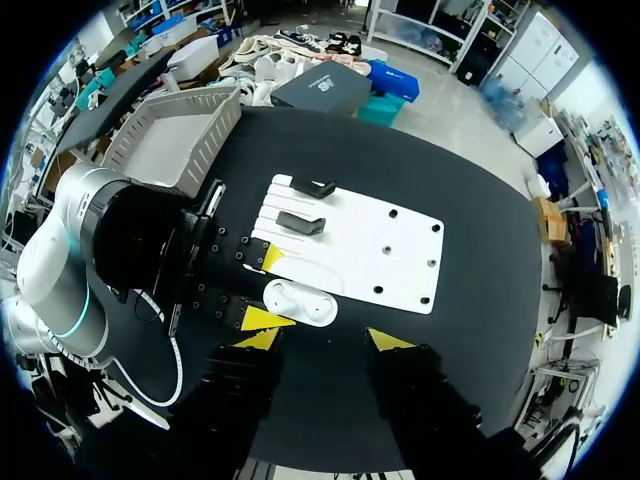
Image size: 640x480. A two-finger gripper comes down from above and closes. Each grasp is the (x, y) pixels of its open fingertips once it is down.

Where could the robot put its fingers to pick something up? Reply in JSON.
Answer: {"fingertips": [[297, 240], [305, 214]]}

